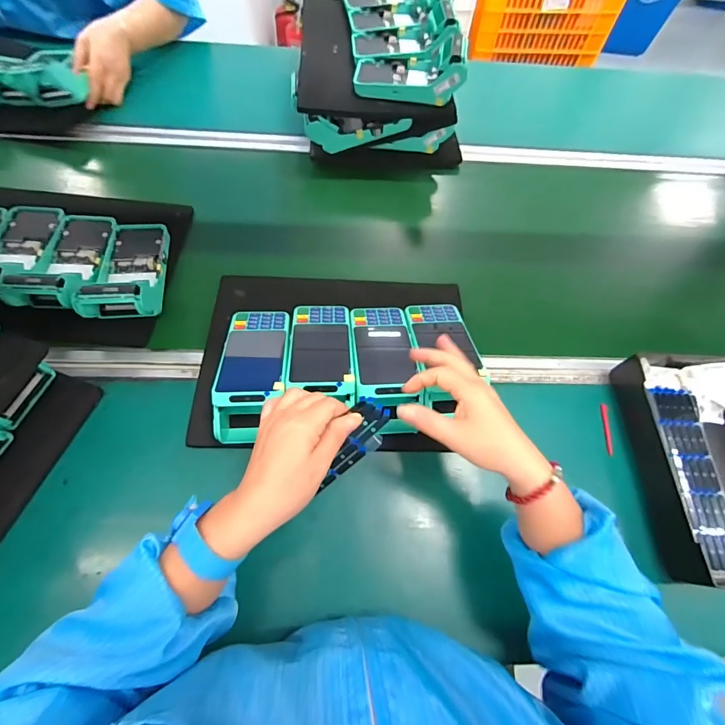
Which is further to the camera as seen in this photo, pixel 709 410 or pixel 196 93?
pixel 196 93

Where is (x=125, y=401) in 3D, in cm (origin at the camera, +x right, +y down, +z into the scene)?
(-28.8, 4.8, 46.4)

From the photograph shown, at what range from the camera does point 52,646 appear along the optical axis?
25.4cm

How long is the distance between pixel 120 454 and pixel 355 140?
1.893 feet

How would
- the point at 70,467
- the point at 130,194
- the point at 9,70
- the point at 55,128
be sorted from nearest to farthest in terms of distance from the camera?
the point at 70,467 < the point at 9,70 < the point at 55,128 < the point at 130,194

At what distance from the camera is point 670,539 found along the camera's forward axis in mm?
410

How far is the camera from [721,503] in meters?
0.422

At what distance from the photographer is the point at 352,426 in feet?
1.049

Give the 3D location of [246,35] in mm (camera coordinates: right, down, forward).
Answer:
(-385, -1084, 1263)

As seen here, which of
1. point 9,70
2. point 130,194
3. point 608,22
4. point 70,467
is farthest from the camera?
point 608,22

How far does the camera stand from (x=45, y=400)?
1.456 ft

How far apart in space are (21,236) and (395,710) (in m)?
0.705

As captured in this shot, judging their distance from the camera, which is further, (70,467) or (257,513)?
(70,467)

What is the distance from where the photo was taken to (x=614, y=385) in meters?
0.500

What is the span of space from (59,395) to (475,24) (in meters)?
1.588

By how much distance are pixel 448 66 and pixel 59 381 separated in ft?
2.195

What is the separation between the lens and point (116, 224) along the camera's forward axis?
0.549 m

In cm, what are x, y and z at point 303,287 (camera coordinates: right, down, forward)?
(-8.3, -10.4, 53.1)

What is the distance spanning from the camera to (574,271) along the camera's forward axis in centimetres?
78.8

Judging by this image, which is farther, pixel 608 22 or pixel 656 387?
pixel 608 22

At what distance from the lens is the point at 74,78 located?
0.611 m

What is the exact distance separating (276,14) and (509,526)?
1900mm

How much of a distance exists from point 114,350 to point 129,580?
1.048 ft
